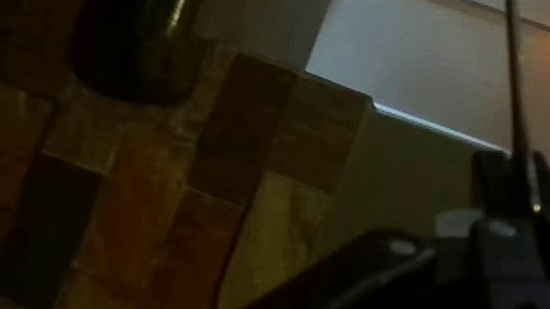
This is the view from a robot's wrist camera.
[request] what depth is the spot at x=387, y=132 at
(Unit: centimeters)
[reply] 47.8 centimeters.
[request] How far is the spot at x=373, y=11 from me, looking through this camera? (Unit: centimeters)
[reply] 212.1 centimeters.
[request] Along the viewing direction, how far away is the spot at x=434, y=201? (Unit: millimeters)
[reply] 473 millimeters.
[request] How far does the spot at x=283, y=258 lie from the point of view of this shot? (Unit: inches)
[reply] 18.8 inches.
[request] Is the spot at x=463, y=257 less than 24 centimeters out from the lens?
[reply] Yes.
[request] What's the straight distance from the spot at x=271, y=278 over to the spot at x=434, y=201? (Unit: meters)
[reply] 0.120 meters.
